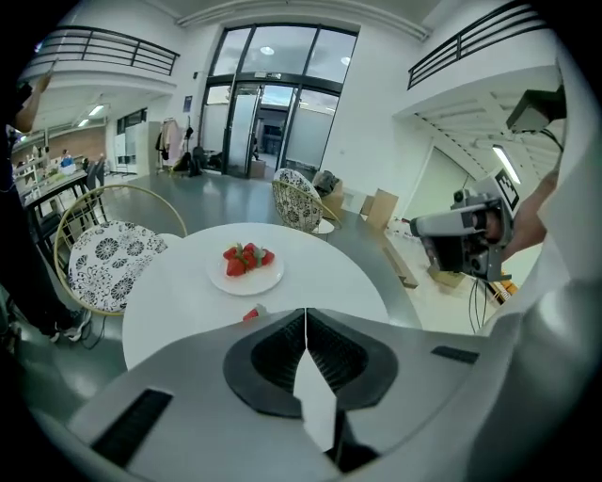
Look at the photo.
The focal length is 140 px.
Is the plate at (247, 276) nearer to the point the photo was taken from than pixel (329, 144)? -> yep
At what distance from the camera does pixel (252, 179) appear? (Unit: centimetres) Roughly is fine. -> 364
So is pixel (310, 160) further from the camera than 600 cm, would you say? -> nope
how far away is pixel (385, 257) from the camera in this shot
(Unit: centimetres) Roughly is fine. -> 189
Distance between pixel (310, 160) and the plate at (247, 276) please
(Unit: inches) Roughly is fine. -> 141
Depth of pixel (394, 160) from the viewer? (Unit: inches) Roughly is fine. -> 105
